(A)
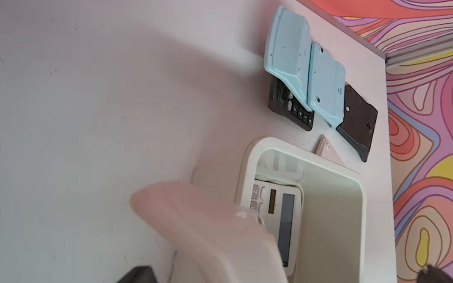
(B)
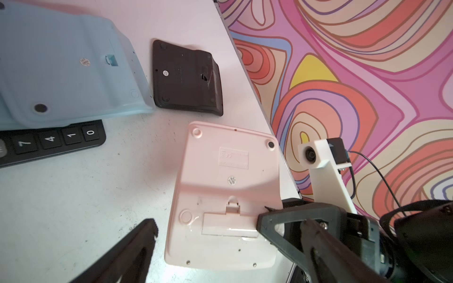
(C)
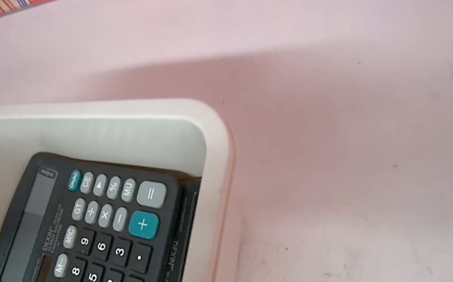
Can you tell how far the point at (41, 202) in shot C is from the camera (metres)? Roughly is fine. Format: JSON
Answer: {"answer_m": 0.24}
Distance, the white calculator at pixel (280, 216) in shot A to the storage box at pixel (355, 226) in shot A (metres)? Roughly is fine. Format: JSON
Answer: {"answer_m": 0.13}
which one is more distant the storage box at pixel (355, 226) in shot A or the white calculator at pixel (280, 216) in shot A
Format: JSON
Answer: {"answer": "white calculator"}
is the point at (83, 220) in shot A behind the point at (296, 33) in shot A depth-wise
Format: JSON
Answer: {"answer": false}
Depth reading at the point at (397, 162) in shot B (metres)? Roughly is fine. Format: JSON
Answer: {"answer_m": 0.37}
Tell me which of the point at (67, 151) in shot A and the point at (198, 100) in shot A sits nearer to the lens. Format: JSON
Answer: {"answer": "point at (67, 151) in shot A"}
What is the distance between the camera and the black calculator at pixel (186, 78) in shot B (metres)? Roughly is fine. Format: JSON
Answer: {"answer_m": 0.29}
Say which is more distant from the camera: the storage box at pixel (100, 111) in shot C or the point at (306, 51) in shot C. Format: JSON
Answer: {"answer": "point at (306, 51) in shot C"}
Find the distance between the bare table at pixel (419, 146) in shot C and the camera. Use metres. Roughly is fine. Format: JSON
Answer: {"answer_m": 0.28}
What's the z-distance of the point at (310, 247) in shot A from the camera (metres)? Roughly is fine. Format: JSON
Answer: {"answer_m": 0.45}
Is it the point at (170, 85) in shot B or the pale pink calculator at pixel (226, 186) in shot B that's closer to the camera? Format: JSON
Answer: {"answer": "pale pink calculator at pixel (226, 186) in shot B"}
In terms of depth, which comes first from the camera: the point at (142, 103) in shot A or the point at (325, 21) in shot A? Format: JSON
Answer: {"answer": "point at (142, 103) in shot A"}
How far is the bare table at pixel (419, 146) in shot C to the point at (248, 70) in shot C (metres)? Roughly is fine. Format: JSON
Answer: {"answer_m": 0.16}
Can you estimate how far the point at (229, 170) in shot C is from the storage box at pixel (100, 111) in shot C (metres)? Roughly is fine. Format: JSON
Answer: {"answer_m": 0.10}
